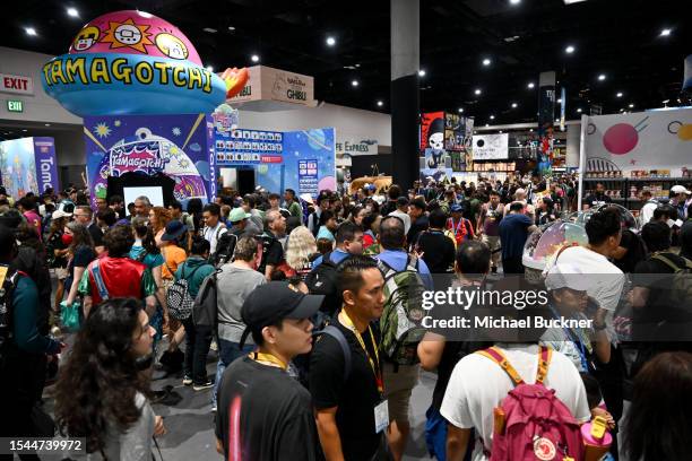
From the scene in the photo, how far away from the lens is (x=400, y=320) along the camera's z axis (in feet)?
8.53

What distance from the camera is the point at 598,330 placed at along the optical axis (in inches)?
85.0

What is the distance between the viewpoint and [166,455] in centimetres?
304

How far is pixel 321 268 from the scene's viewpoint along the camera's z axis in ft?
10.3

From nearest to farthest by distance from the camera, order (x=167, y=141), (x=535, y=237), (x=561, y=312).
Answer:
(x=561, y=312)
(x=535, y=237)
(x=167, y=141)

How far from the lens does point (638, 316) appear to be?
9.25 ft

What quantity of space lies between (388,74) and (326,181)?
8.33m

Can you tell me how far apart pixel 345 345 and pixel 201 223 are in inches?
206

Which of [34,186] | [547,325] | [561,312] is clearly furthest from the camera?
[34,186]

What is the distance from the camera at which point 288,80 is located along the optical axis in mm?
13484

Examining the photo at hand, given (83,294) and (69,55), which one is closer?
(83,294)

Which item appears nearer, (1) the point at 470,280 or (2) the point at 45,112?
(1) the point at 470,280

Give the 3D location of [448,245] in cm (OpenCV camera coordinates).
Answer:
(100, 15, 426)

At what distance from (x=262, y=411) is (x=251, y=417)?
0.17 ft

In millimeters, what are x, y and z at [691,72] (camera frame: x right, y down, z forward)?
(9989, -4561, 12648)

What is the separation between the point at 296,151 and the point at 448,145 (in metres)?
8.59

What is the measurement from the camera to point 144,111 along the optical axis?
7594mm

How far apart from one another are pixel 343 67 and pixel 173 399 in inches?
672

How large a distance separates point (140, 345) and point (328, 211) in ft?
11.9

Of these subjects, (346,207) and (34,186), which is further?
(34,186)

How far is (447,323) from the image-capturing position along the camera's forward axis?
2.20 meters

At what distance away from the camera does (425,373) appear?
4250mm

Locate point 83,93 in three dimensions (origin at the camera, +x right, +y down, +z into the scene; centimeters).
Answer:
(-411, -215, 683)
